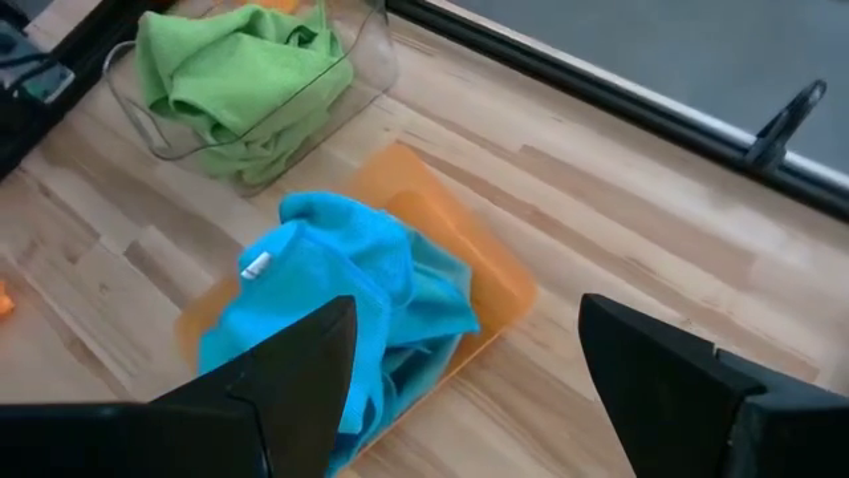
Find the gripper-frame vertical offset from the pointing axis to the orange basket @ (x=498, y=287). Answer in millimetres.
Go 123 millimetres down.
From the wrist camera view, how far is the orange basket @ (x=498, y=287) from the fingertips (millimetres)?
Close to 290 millimetres.
